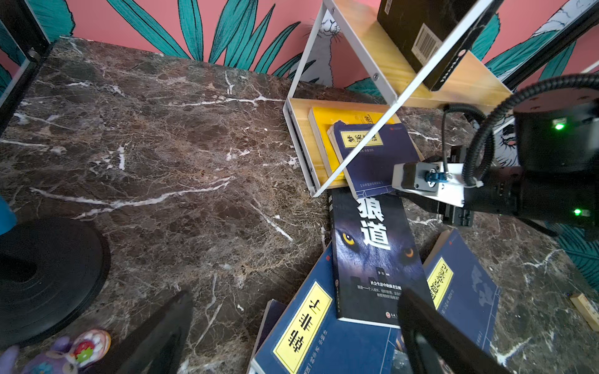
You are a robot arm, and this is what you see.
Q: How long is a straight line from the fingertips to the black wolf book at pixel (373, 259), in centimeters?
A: approximately 25.9 cm
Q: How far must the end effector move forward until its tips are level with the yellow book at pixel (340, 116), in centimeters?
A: approximately 36.4 cm
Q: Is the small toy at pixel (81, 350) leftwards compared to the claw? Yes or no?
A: yes
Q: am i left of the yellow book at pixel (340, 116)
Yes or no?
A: yes
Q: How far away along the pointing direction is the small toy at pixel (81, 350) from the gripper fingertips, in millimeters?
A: approximately 43 mm
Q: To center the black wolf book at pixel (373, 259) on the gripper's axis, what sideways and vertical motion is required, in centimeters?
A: 12.3 cm right / 15.3 cm down
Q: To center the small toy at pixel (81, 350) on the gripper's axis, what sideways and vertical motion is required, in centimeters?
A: 18.4 cm left / 11.9 cm down
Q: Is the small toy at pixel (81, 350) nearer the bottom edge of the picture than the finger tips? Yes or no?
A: yes
